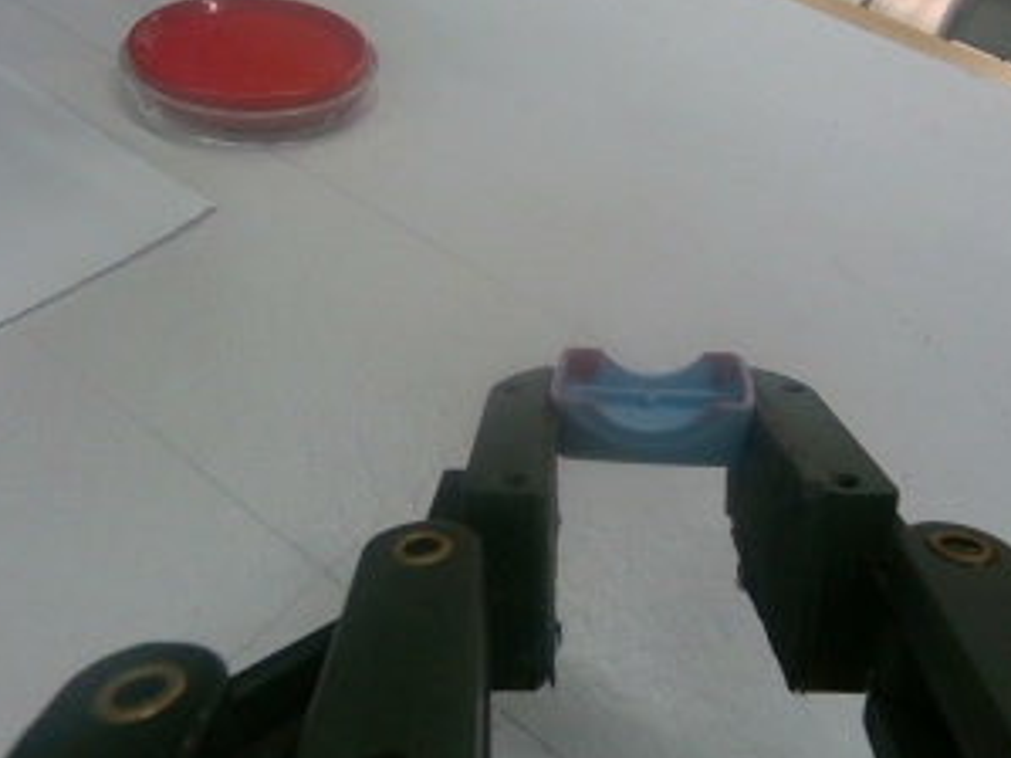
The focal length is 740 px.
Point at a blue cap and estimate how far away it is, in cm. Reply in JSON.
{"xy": [650, 404], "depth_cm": 8.3}
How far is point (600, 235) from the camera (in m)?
0.229
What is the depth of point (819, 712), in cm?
14.0
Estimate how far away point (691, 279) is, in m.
0.222
